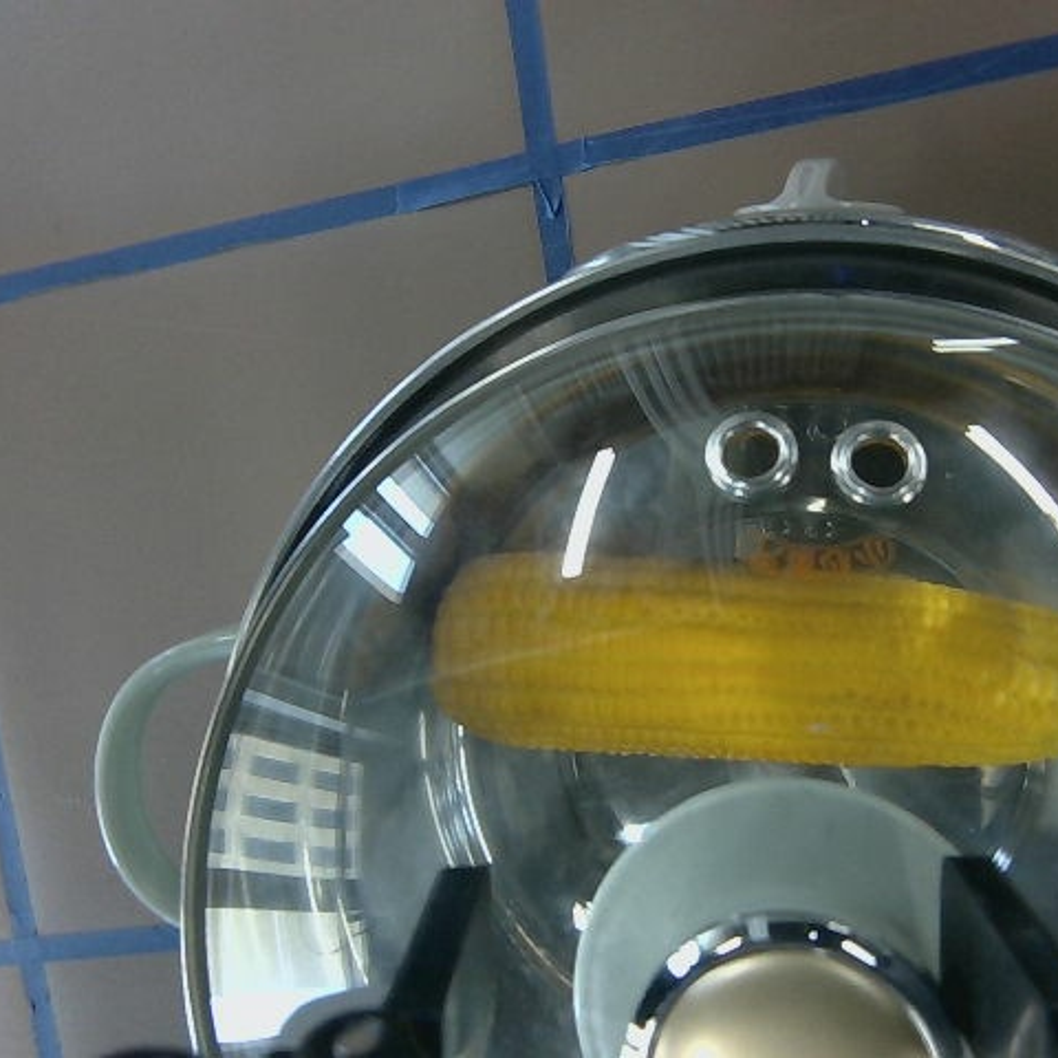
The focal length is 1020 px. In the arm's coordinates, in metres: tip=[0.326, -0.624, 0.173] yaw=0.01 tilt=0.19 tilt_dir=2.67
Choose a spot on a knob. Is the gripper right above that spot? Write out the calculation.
Knob: pixel (783, 1012)
Where the gripper would land: (710, 905)
Error right in the picture ≈ 0.012 m
Error up in the picture ≈ -0.006 m
Picture right, in the arm's axes = (cos(yaw), sin(yaw)) = (cos(0.01), sin(0.01)) = (1.000, 0.010)
Picture up, in the arm's axes = (-sin(yaw), cos(yaw)) = (-0.010, 1.000)
Move = error right × picture right + error up × picture up = 0.012 × (1.000, 0.010) + (-0.006) × (-0.010, 1.000) = (0.012, -0.006) m
New position = tip + move = (0.326, -0.624) + (0.012, -0.006) = (0.338, -0.630) m
Length of the move = √(0.012² + (-0.006)²) = 0.013 m
Lined up (within 0.02 m)? 0.013 < 0.02, so yes
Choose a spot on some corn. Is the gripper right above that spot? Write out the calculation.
Corn: pixel (807, 662)
Where the gripper would land: (710, 905)
Error right in the picture ≈ 0.015 m
Error up in the picture ≈ 0.028 m
Picture right, in the arm's axes = (cos(yaw), sin(yaw)) = (cos(0.01), sin(0.01)) = (1.000, 0.010)
Picture up, in the arm's axes = (-sin(yaw), cos(yaw)) = (-0.010, 1.000)
Move = error right × picture right + error up × picture up = 0.015 × (1.000, 0.010) + 0.028 × (-0.010, 1.000) = (0.015, 0.028) m
New position = tip + move = (0.326, -0.624) + (0.015, 0.028) = (0.341, -0.596) m
Length of the move = √(0.015² + 0.028²) = 0.032 m
Lined up (within 0.02 m)? 0.032 ≥ 0.02, so no
